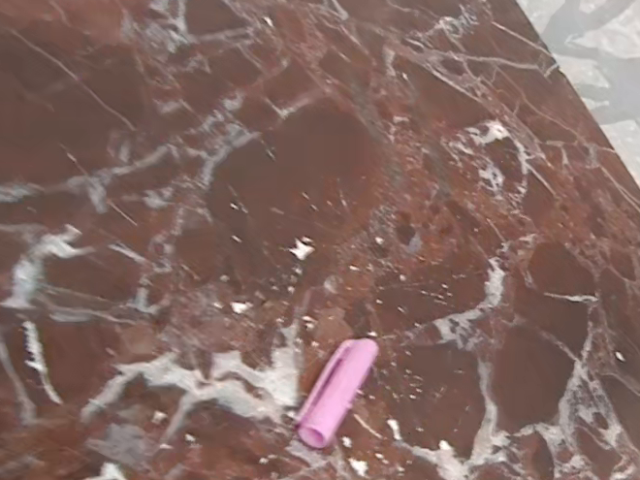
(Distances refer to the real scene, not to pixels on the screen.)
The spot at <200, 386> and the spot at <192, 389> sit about 0.3 cm from each other.
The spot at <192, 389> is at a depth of 29.4 cm.
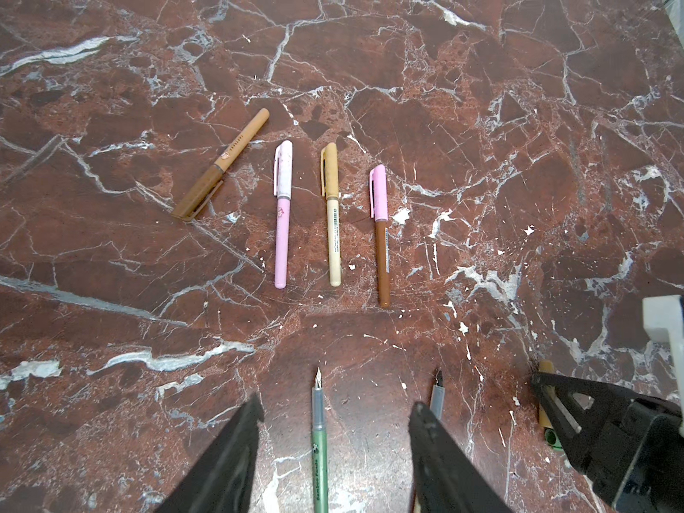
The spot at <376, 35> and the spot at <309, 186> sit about 21.9 cm from each other.
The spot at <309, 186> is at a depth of 29.7 cm.
